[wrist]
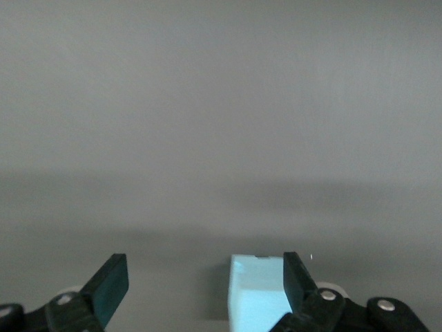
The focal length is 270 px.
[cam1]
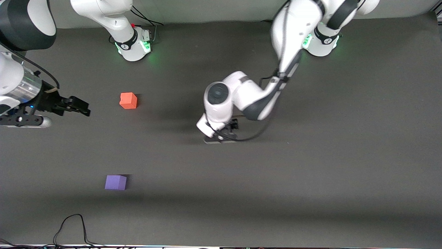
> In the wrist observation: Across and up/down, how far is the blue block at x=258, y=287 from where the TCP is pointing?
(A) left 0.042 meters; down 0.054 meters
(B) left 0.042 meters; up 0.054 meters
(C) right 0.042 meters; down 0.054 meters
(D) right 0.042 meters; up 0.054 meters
(C)
